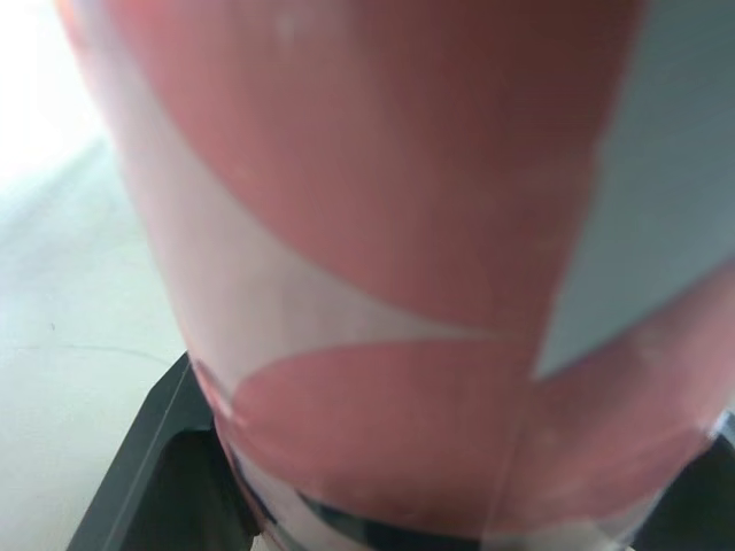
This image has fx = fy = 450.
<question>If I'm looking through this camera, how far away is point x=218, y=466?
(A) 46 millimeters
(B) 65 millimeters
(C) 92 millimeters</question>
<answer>B</answer>
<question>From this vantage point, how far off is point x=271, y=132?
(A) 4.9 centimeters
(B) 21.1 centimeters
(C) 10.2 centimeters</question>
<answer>A</answer>
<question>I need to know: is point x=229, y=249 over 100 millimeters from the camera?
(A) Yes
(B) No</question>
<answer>B</answer>
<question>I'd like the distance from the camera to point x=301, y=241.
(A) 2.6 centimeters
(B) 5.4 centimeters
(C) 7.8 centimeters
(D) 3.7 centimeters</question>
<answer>B</answer>
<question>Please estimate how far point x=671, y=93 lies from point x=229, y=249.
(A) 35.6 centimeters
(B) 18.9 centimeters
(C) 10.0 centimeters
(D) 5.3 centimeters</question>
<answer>D</answer>
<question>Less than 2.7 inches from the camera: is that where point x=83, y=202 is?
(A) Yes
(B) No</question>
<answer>B</answer>
